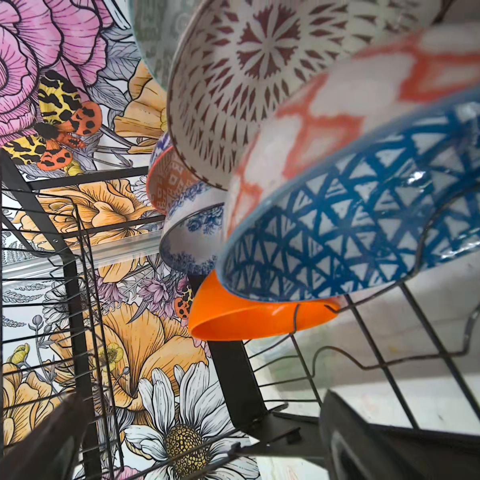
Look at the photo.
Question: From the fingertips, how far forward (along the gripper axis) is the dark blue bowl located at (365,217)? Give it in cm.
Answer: 7.1 cm.

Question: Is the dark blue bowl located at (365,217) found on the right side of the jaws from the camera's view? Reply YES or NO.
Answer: YES.

